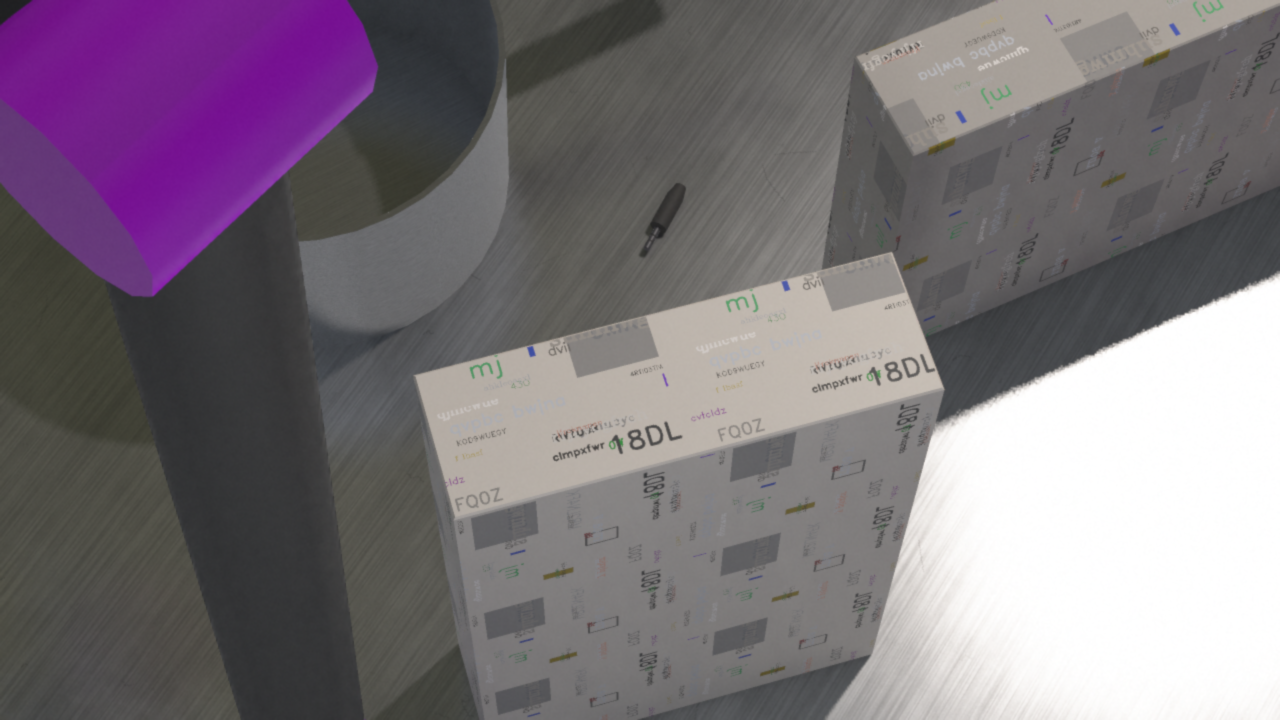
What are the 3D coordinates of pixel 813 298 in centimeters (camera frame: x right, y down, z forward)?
(6.4, -2.3, 93.4)

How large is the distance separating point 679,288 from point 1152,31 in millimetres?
284

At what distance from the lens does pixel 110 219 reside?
1.501ft

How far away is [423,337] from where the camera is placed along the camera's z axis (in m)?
1.25

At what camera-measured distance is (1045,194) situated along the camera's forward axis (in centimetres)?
116.6

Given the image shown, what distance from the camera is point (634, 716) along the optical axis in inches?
45.66

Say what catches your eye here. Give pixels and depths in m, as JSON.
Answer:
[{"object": "plug", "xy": [666, 213], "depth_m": 1.272}]

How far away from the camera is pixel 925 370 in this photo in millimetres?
922

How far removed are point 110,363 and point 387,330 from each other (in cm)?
13.7

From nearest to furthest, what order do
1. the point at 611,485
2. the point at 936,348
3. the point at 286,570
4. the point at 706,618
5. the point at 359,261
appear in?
the point at 286,570 < the point at 611,485 < the point at 706,618 < the point at 359,261 < the point at 936,348

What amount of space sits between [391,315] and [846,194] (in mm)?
232

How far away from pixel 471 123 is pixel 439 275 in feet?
0.35

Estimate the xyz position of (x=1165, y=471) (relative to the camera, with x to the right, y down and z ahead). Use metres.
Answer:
(0.254, 0.054, 1.222)

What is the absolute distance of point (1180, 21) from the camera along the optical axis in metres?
1.10

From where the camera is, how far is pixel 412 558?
1.20m

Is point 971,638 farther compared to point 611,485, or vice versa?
point 971,638

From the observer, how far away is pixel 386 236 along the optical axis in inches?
45.77
